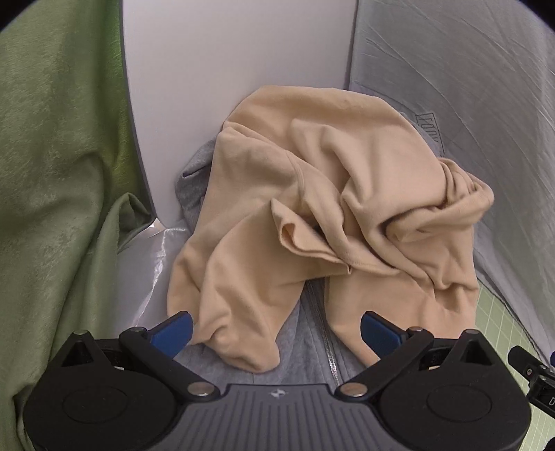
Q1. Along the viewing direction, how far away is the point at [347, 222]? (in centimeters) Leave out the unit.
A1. 20.7

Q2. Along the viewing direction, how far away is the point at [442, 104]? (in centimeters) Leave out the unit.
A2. 31.5

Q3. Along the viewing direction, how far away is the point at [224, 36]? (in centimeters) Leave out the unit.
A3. 22.6

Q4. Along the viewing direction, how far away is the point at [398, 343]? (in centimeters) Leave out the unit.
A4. 9.4

